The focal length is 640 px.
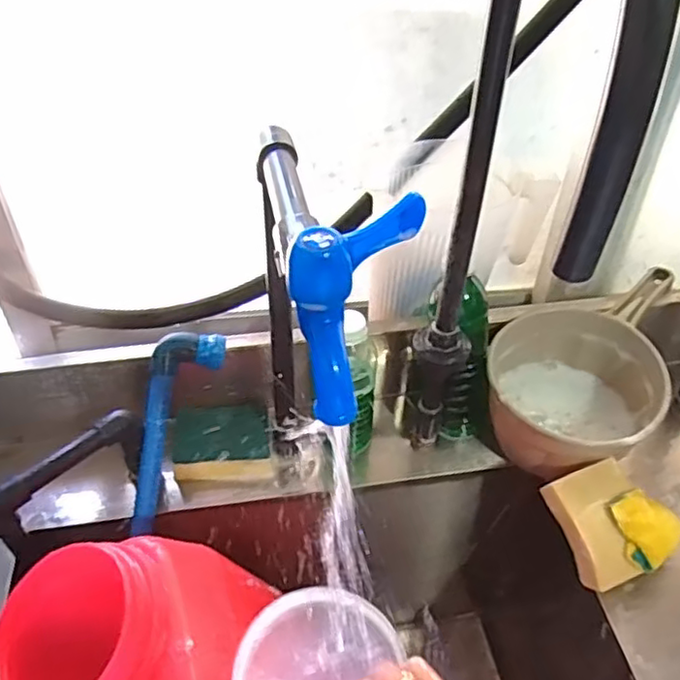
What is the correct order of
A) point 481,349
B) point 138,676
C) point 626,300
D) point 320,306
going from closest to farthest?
point 320,306 < point 138,676 < point 481,349 < point 626,300

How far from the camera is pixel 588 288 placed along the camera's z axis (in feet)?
2.684

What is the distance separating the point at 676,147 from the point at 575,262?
3.686ft

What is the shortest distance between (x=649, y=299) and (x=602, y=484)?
23.1 cm

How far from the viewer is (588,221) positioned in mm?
279

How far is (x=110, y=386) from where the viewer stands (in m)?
0.664

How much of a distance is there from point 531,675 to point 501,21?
2.598 feet

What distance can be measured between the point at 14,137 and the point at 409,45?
1.341 feet

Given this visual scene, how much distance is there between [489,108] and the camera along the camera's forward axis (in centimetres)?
43.7

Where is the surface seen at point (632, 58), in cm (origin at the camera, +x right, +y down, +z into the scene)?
(10.8, -10.4, 23.7)

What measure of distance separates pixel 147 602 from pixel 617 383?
0.523m

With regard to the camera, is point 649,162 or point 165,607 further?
point 649,162

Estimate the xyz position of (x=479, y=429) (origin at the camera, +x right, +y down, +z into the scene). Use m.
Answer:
(0.150, 0.097, 0.693)

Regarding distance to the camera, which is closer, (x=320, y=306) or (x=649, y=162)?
(x=320, y=306)

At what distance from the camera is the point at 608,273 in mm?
799

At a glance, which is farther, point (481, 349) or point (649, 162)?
point (649, 162)

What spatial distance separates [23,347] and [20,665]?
1.386ft

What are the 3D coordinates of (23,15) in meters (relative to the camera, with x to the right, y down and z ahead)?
(-0.295, -0.302, 0.596)

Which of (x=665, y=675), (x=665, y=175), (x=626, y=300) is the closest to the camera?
(x=665, y=675)

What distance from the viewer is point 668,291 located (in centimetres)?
71.5

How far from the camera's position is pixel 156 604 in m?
0.439

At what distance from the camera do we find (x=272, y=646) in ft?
1.403

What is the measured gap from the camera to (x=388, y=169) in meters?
0.682
